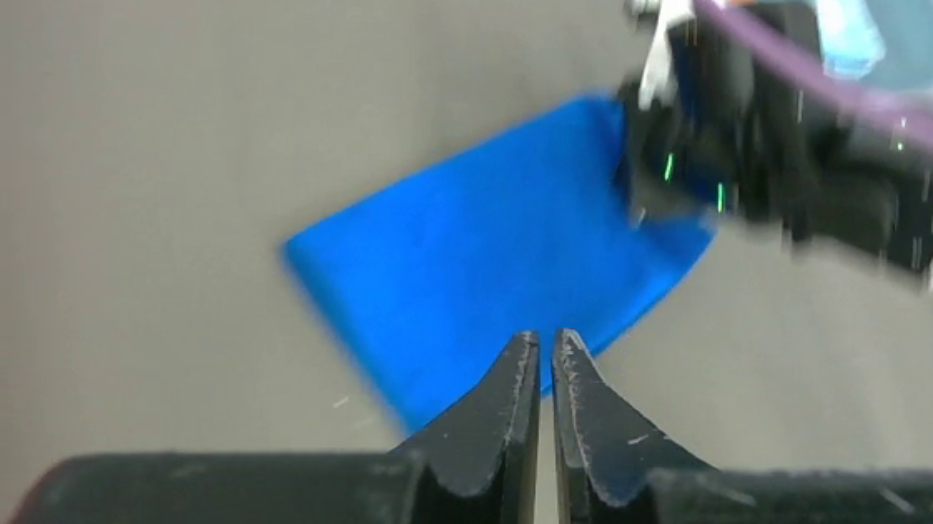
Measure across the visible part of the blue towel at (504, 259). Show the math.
Physical span ≈ 14.5 cm
Endpoints: (454, 158), (543, 337)
Span in pixels = √((543 - 454)² + (337 - 158)²) = 200 px
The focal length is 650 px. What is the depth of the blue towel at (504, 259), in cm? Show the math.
Distance = focal length × physical span / span in pixels = 650 × 14.5 / 200 = 47.1 cm
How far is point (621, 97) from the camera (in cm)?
42.7
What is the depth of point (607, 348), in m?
0.50
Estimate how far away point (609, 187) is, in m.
0.53
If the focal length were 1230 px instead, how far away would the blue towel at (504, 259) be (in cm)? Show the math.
Distance = focal length × physical span / span in pixels = 1230 × 14.5 / 200 = 89.2 cm
